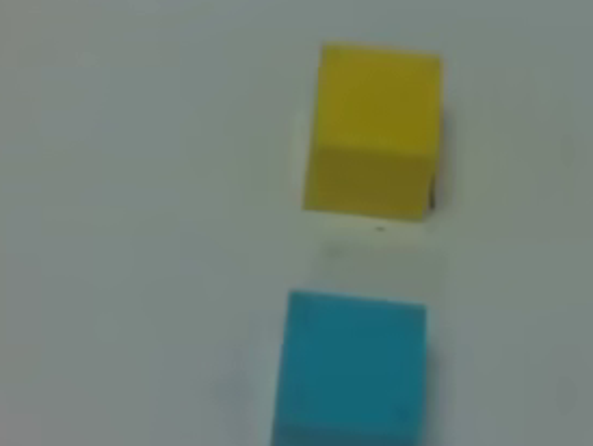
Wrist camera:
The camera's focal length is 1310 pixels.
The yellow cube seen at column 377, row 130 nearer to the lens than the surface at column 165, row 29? yes
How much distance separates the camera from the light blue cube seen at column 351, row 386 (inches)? 14.2 inches
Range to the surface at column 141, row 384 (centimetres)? 39.9 centimetres
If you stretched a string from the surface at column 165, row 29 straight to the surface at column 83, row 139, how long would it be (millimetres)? 55 millimetres
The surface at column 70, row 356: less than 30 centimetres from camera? no
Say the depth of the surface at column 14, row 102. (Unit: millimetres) 448 millimetres
